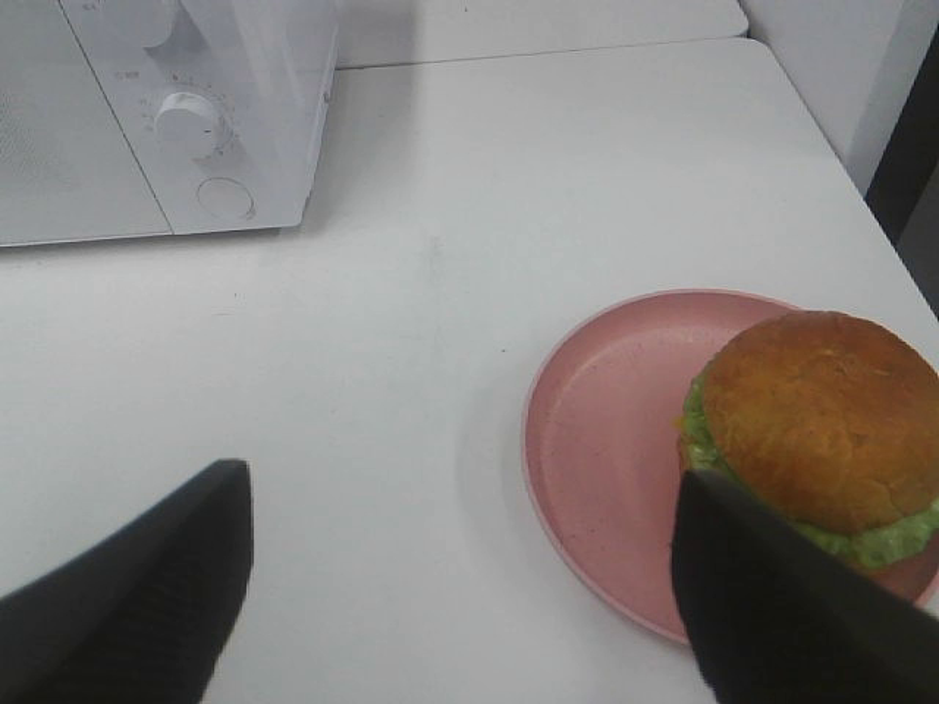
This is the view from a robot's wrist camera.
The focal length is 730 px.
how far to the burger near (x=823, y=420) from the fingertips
about 20.5 cm
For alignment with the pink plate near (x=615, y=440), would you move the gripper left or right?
right
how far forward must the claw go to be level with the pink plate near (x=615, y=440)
about 24.3 cm
